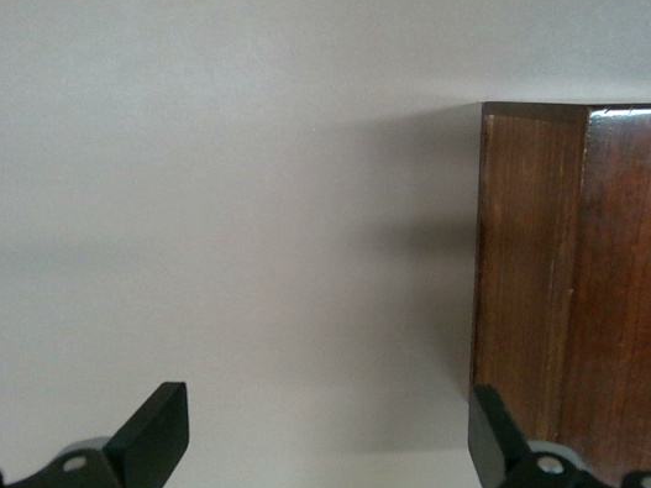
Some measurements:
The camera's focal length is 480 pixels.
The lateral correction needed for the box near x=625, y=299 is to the right.
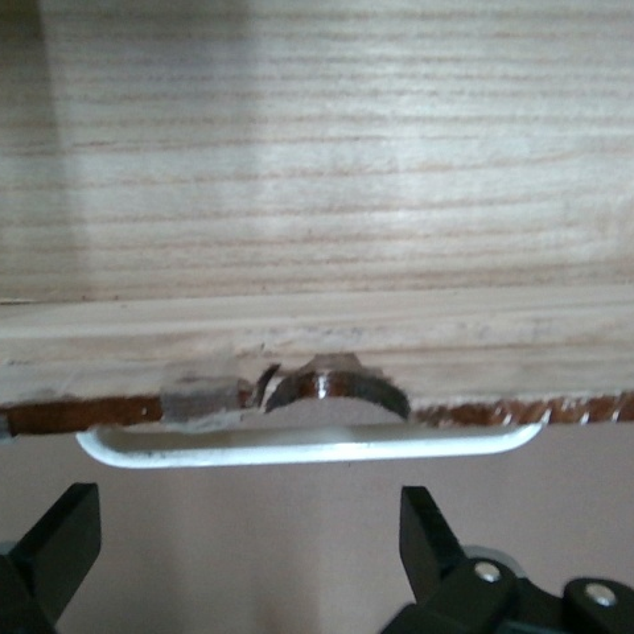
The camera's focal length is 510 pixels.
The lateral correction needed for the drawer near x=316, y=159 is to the right.
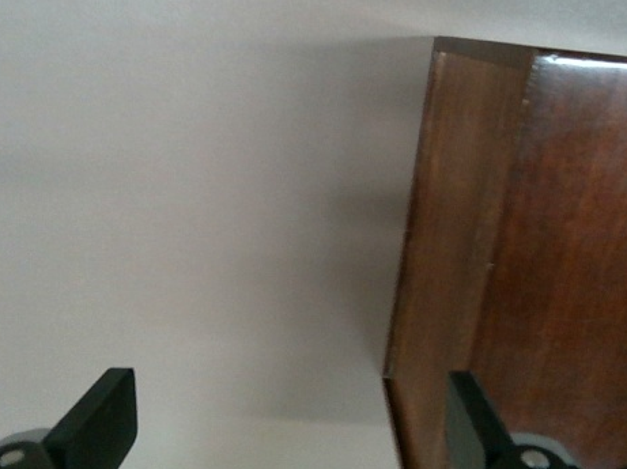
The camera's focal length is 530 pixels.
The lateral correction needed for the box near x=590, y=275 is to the right.
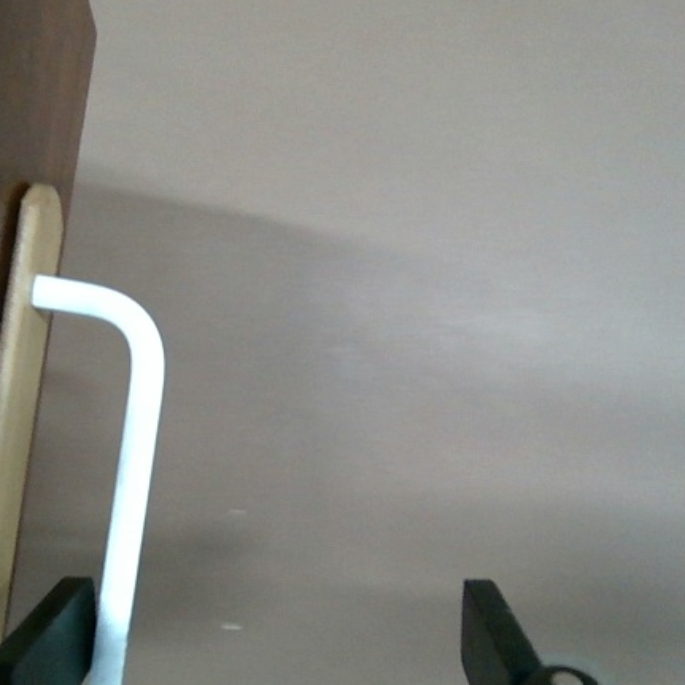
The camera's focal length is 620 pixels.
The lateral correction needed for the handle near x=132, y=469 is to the left.
